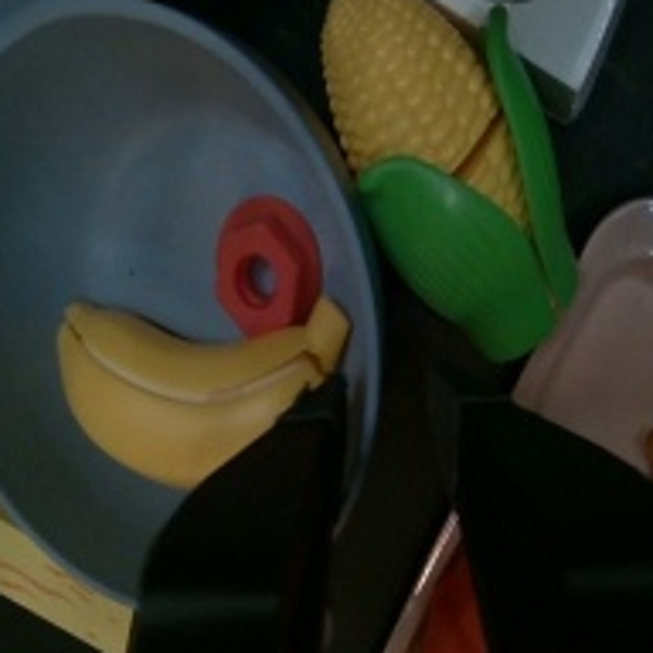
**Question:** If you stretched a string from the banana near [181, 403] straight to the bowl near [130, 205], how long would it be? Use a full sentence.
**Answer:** As the crow flies, the banana near [181, 403] to the bowl near [130, 205] is 5.0 centimetres.

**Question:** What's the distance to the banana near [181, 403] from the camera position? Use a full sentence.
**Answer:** The estimated depth of the banana near [181, 403] from the camera is 16.3 centimetres.

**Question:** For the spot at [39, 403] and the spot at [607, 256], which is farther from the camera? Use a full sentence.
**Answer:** Looking at the spot at [39, 403] and the spot at [607, 256], the one further back is the spot at [39, 403].

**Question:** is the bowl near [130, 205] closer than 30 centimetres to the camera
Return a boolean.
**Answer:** True

